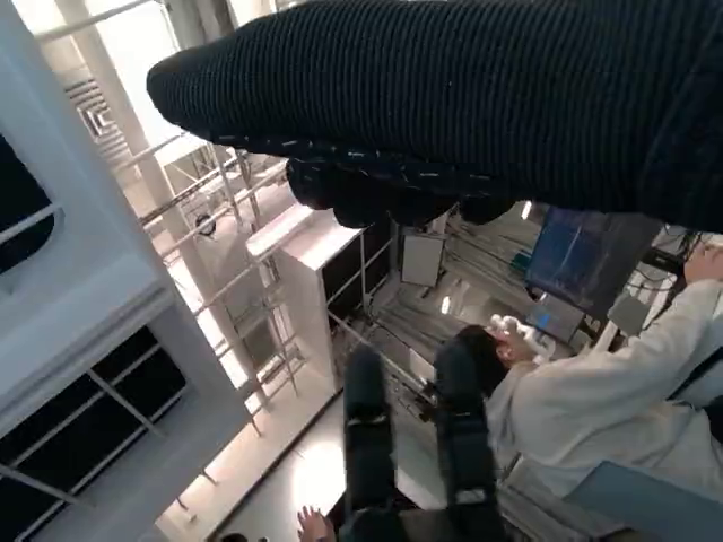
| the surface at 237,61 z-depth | 0.08 meters. |
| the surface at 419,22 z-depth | 0.07 meters. |
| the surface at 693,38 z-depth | 0.05 meters. |
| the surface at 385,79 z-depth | 0.07 meters. |
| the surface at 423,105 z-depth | 0.07 meters. |
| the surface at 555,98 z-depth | 0.06 meters. |
